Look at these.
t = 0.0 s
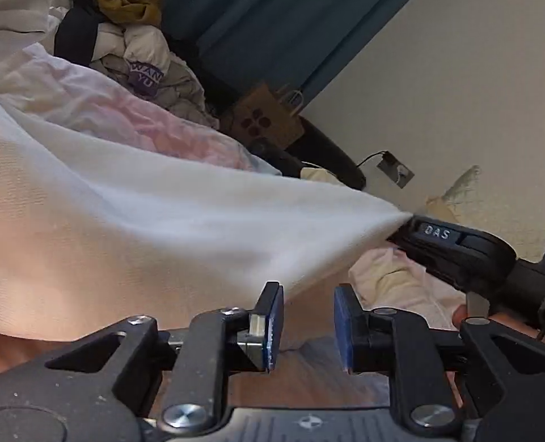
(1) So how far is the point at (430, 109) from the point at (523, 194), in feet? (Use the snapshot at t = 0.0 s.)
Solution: It's about 2.0 ft.
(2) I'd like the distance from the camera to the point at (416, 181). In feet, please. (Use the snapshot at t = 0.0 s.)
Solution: Maybe 5.8 ft.
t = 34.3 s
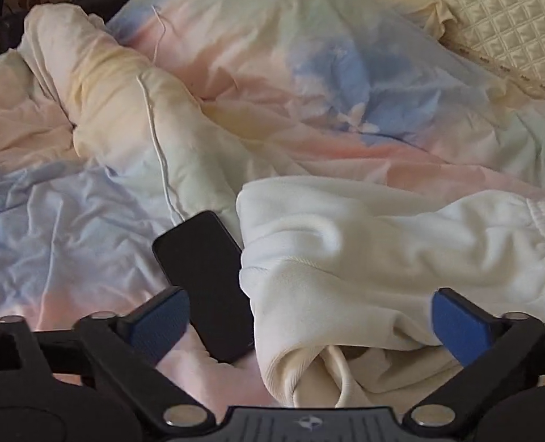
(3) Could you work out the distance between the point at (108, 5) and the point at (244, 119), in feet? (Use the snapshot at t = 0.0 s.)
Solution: Estimated: 2.9 ft.
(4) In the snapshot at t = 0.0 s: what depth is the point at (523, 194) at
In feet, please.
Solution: About 4.8 ft from the camera.
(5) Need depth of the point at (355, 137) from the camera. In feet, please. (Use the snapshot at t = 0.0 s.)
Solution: Close to 6.7 ft.
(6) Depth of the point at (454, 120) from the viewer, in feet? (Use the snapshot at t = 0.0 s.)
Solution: Depth: 5.7 ft.
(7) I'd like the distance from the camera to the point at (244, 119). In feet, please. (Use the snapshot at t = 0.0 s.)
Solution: The point at (244, 119) sits about 6.0 ft away.
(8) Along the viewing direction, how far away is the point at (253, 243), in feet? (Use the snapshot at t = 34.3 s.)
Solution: Somewhere near 1.0 ft.
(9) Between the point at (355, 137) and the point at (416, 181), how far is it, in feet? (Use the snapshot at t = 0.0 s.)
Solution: ~1.4 ft
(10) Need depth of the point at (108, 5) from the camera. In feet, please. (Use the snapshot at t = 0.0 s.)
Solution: 3.4 ft, roughly.
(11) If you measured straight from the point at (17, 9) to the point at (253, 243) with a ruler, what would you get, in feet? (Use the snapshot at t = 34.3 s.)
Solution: The distance is about 5.4 ft.
